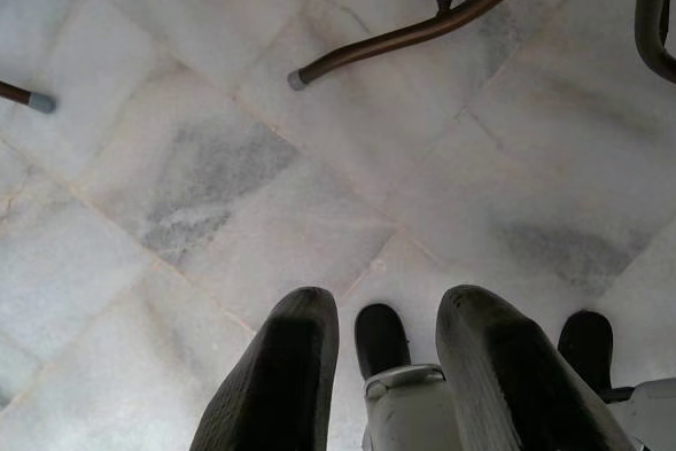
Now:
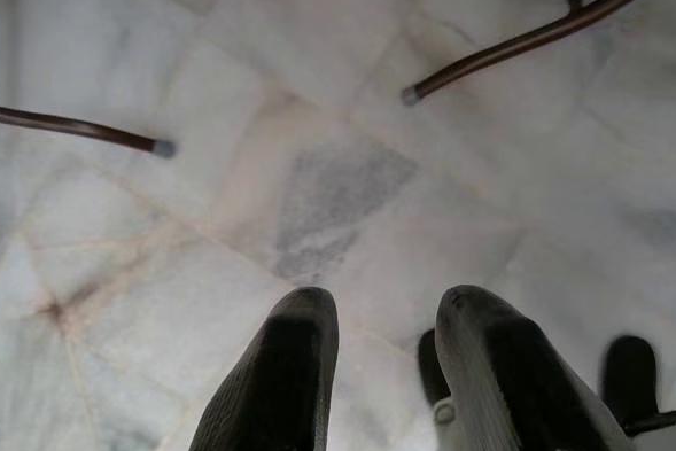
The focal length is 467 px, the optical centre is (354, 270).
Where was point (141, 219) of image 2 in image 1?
[15, 173]
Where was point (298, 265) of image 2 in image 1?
[168, 239]
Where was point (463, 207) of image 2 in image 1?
[337, 199]
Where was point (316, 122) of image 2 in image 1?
[202, 95]
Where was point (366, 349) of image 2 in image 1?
[224, 329]
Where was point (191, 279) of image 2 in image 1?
[59, 240]
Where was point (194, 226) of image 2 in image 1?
[68, 187]
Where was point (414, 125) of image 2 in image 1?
[300, 110]
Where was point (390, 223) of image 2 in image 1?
[263, 207]
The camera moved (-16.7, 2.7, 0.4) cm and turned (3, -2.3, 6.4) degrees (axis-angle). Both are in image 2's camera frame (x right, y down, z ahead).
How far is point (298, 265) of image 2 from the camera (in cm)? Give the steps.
Same point in image 1: (168, 239)
Lens distortion: small
Corrected for the turn = (168, 239) rotated by (-3, 2.3, -6.4) degrees = (189, 283)
Shift in x = 189 - 298 = -109 px
Pixels from centre = 189 - 354 = -165 px
Depth = (focal length · move right - pixels from centre · move ahead) / shift = (467 · (-16.7) - (-165) · 0.4) / (-109) = (-7798.9 - (-66)) / (-109) = -7732.9 / (-109) = 70.9 cm
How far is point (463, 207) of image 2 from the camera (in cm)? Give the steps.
Same point in image 1: (337, 199)
Lens distortion: small
Corrected for the turn = (337, 199) rotated by (-3, 2.3, -6.4) degrees = (349, 225)
Shift in x = 349 - 463 = -114 px
Pixels from centre = 349 - 354 = -5 px
Depth = (focal length · move right - pixels from centre · move ahead) / shift = (467 · (-16.7) - (-5) · 0.4) / (-114) = (-7798.9 - (-2)) / (-114) = -7796.9 / (-114) = 68.4 cm
